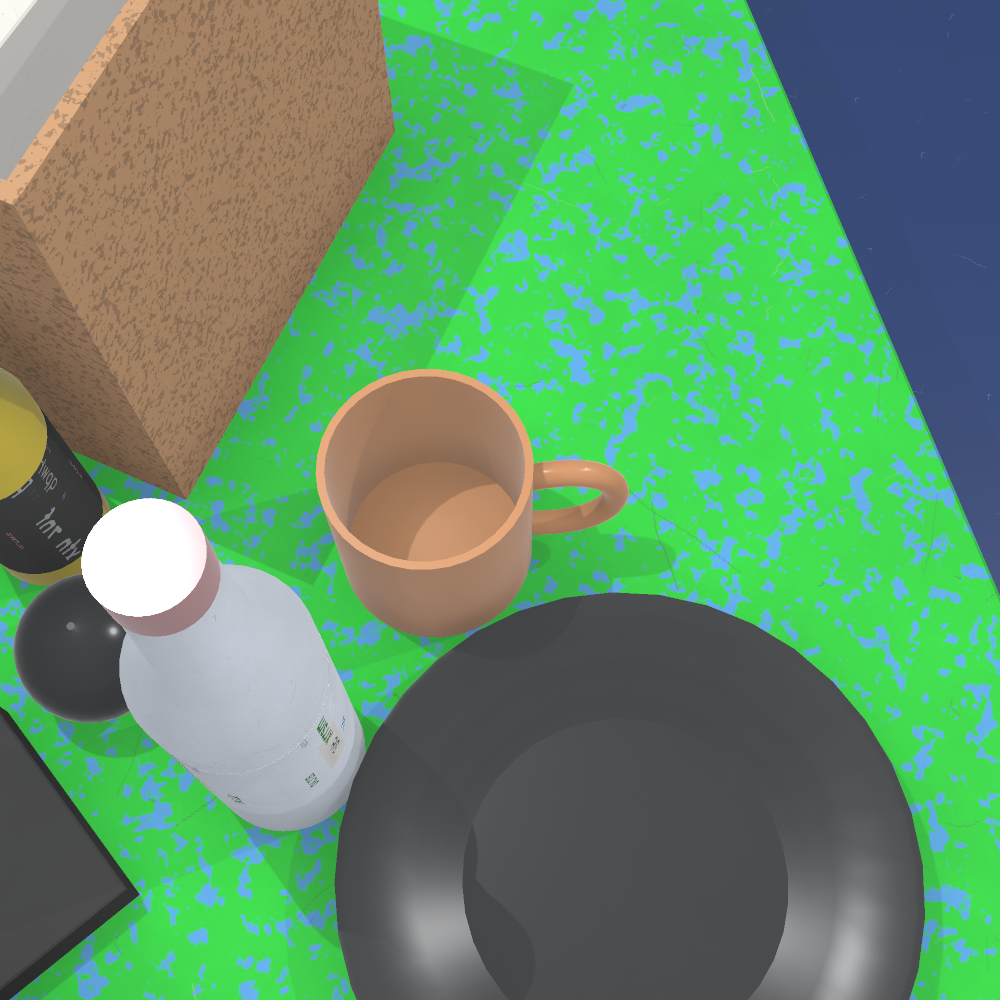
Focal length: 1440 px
How far away from the viewer does the bottle at <224, 668> sit, in inches?
15.4

What's the depth of the ball at <71, 654> in this frame, in inches?
20.4

distance from camera to pixel <507, 71>, in inches?
26.7

How much distance separates the camera from the mug at <443, 499>, in inches?
23.4

Pixel <181, 332> is how far from the camera, in inches?
20.9

Camera distance of pixel <592, 638>, in inches?
22.0

